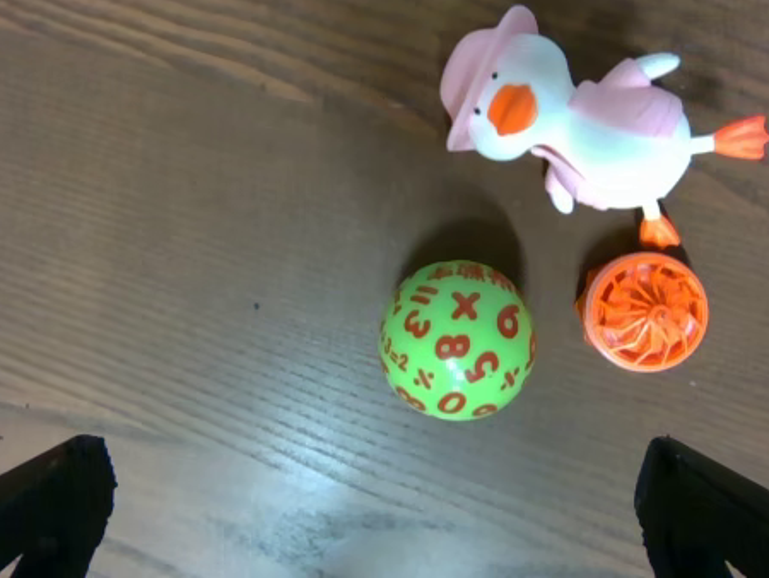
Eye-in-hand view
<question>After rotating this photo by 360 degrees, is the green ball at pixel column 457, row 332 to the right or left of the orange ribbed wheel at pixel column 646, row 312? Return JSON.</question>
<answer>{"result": "left"}</answer>
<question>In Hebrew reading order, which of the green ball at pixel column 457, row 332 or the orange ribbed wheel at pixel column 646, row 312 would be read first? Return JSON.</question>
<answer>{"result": "the orange ribbed wheel"}</answer>
